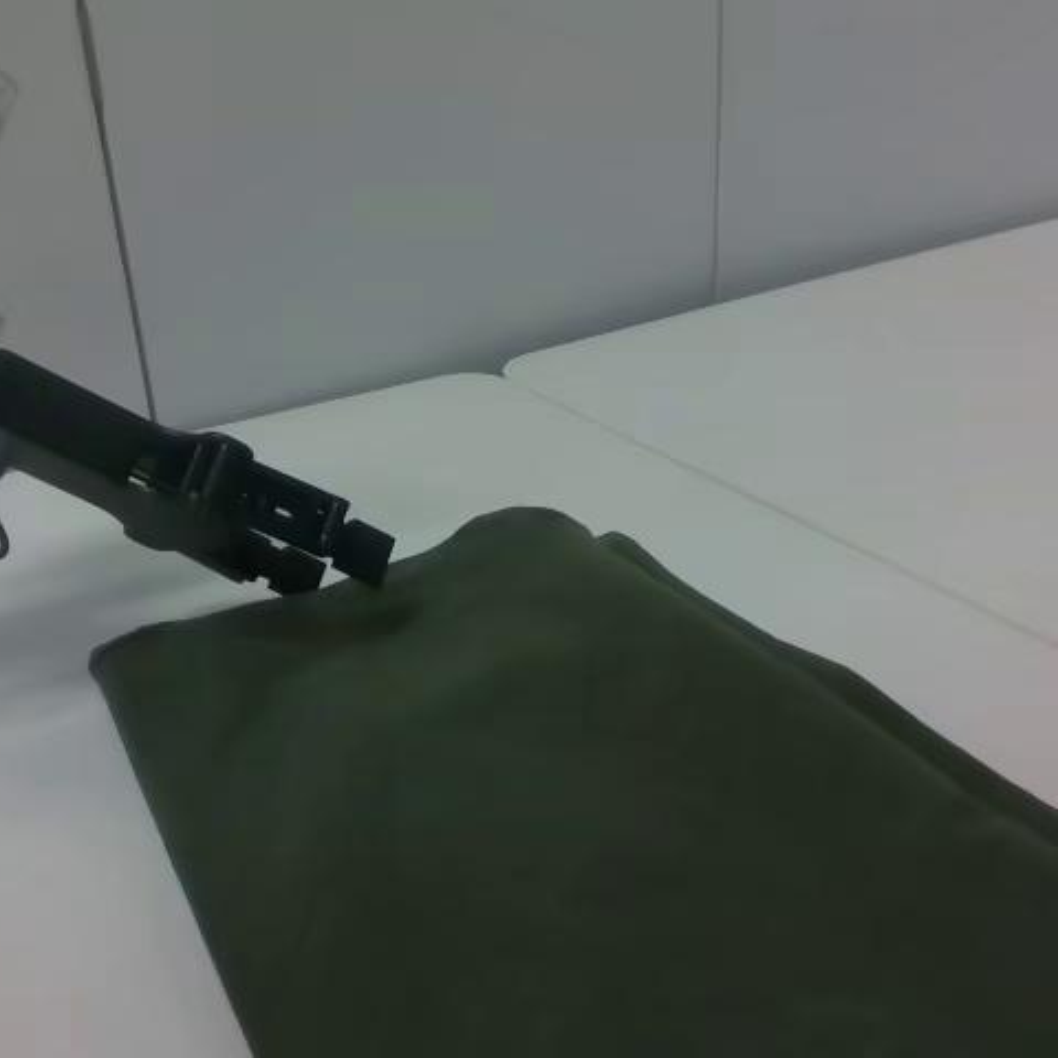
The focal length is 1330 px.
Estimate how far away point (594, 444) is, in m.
0.69
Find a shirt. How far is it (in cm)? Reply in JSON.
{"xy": [574, 816], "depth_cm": 40.3}
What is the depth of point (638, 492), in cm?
62.2
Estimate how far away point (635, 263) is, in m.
0.86
